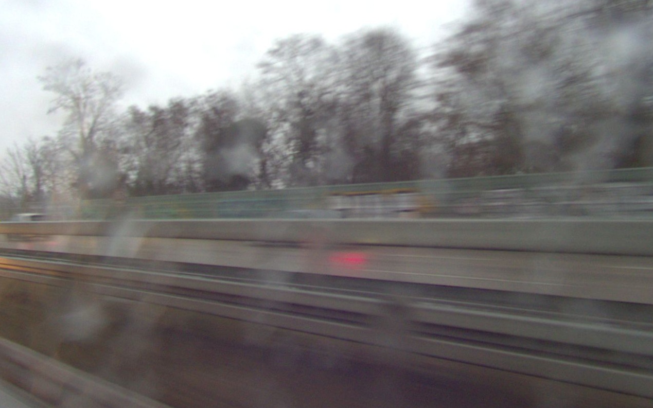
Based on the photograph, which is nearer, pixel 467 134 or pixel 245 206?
pixel 467 134

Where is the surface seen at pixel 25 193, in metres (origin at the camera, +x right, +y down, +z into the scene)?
(-33.72, -1.16, 56.23)

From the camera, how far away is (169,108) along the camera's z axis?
39297mm

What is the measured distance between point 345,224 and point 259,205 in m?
23.5

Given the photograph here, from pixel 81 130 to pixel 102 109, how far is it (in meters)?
2.55

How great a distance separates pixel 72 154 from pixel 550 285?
169 feet

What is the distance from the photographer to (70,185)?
47.4 m

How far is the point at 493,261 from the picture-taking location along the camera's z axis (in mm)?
3110

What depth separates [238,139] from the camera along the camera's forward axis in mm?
33835

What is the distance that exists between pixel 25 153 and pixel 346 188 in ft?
153

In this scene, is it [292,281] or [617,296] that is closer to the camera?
[617,296]

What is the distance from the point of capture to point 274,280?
10.2 m

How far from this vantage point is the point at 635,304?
312 cm

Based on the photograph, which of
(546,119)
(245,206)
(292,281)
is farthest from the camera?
(245,206)

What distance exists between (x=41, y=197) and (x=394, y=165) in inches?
1551

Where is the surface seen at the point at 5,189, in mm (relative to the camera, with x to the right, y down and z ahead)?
(-35204, -1550, 54826)

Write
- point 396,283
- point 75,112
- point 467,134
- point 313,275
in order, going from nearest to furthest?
1. point 396,283
2. point 313,275
3. point 467,134
4. point 75,112

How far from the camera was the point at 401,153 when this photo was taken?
24301 mm

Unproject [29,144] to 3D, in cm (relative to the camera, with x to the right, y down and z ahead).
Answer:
(-3337, -648, 5641)

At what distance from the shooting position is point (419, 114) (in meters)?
23.5

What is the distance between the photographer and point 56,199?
4804 cm

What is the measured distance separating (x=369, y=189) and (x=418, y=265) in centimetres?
1931

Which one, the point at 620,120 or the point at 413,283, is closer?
the point at 413,283
